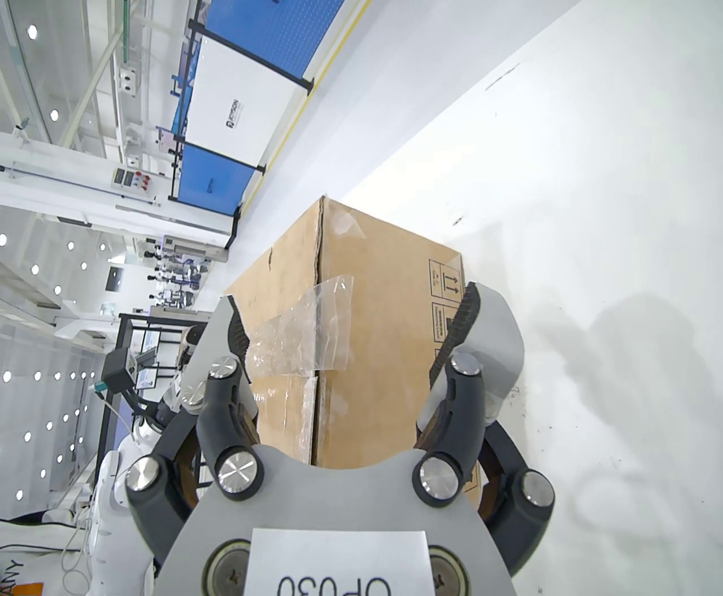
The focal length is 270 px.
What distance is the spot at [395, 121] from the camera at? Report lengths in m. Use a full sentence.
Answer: Along the camera's viewing axis, the spot at [395, 121] is 1.42 m out.
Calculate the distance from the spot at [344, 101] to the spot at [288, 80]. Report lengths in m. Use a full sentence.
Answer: Measured in 3D, the distance from the spot at [344, 101] to the spot at [288, 80] is 1.08 m.
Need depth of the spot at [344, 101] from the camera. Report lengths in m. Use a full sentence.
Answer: The spot at [344, 101] lies at roughly 1.97 m from the camera.
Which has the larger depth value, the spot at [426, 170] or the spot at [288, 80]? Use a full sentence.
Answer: Between the spot at [426, 170] and the spot at [288, 80], the one lying at greater depth is the spot at [288, 80].
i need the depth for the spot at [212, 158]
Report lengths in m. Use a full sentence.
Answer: Along the camera's viewing axis, the spot at [212, 158] is 3.41 m out.
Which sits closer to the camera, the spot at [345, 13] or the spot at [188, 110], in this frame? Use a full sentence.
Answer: Of the spot at [345, 13] and the spot at [188, 110], the camera is closer to the spot at [345, 13].
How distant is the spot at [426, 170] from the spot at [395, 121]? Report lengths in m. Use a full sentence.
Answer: The distance from the spot at [395, 121] to the spot at [426, 170] is 1.33 m.
